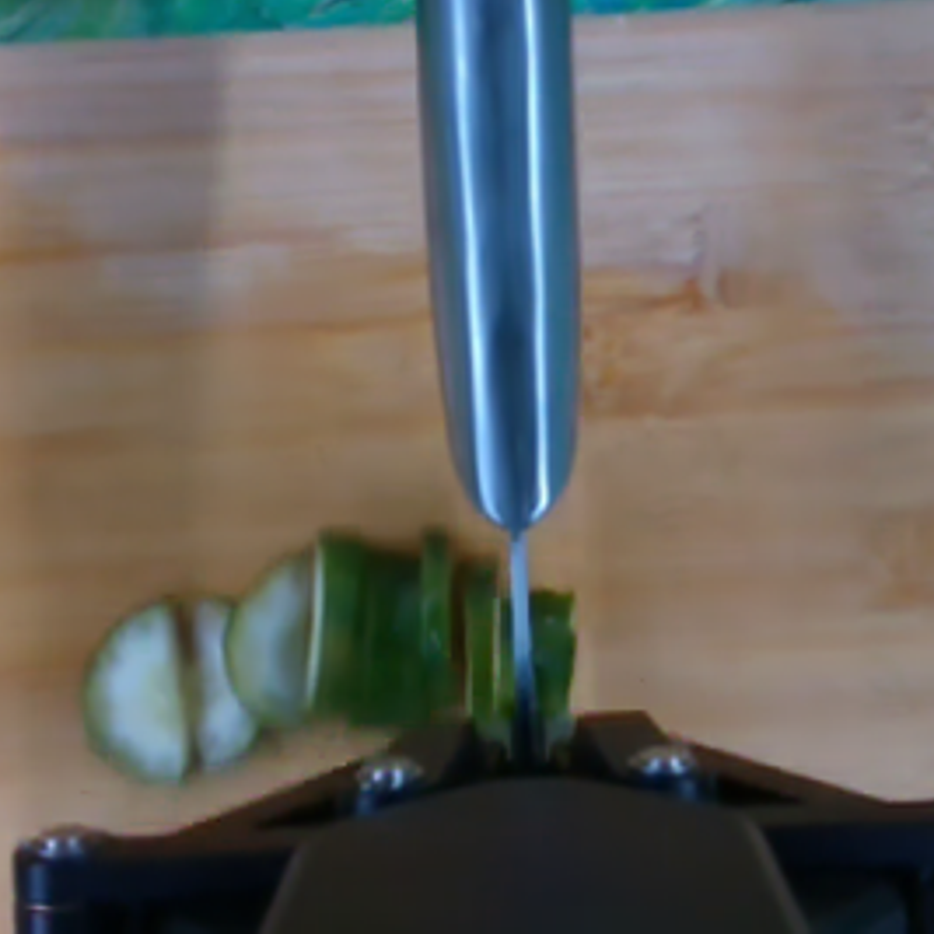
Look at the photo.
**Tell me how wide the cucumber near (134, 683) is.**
2.0 cm

